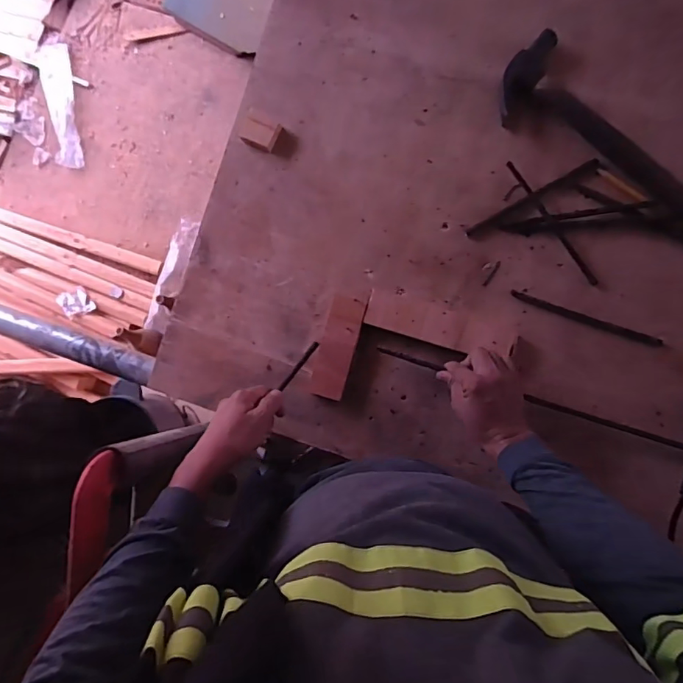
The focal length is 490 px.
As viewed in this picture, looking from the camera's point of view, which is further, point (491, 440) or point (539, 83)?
point (539, 83)

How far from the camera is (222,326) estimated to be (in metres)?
0.726

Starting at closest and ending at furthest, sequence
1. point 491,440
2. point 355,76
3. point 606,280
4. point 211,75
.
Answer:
1. point 491,440
2. point 606,280
3. point 355,76
4. point 211,75

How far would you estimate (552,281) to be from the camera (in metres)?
0.666

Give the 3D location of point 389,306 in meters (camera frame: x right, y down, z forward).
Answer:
(0.067, -0.048, 0.680)

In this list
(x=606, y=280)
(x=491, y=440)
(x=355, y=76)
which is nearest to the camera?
(x=491, y=440)

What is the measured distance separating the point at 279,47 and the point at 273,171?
188 mm

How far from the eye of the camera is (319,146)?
2.361 ft

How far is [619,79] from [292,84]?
1.486 ft

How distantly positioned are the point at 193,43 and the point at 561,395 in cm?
164.2

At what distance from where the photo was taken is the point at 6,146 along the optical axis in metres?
1.689

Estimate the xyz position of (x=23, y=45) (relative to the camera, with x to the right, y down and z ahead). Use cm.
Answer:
(-110.6, -103.0, 171.0)

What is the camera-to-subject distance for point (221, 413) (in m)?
0.554

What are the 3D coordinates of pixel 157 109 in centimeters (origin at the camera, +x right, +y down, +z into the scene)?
(-60.0, -75.9, 160.4)

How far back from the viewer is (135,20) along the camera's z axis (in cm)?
166.9

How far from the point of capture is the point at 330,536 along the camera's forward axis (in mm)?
323

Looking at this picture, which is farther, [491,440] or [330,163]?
[330,163]

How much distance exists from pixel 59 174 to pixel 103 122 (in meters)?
0.229

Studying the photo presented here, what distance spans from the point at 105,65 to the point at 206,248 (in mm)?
1360

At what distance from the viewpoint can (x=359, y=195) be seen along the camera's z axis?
0.707 meters

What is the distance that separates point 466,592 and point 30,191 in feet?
6.194

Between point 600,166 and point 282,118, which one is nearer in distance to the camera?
point 600,166

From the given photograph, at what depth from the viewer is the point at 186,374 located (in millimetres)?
730
